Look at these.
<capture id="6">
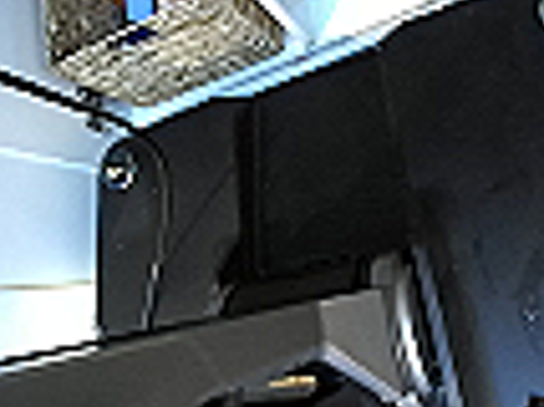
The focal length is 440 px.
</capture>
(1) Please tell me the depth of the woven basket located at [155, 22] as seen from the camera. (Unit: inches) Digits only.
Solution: 24.3
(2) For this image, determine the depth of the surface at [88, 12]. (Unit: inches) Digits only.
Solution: 31.3
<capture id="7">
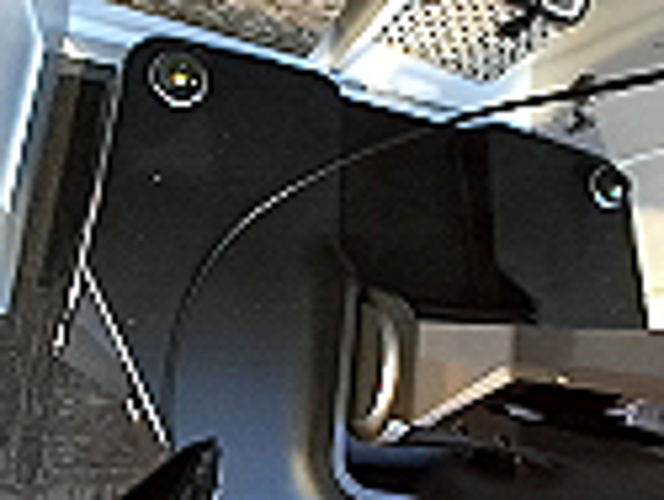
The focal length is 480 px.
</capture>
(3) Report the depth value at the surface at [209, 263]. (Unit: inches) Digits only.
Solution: 16.3
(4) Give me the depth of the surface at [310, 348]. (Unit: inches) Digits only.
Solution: 17.1
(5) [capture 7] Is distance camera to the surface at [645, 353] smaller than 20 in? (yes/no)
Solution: yes
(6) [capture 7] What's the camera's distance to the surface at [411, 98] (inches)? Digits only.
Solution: 32.0
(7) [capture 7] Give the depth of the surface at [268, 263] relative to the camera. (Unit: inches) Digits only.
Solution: 17.4
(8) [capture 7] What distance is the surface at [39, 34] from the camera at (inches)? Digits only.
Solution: 18.9
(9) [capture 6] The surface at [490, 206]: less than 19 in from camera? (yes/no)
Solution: yes
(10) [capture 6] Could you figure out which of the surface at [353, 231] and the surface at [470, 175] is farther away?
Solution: surface at [353, 231]
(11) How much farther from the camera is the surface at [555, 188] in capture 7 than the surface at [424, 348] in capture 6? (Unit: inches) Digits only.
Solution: 11.8
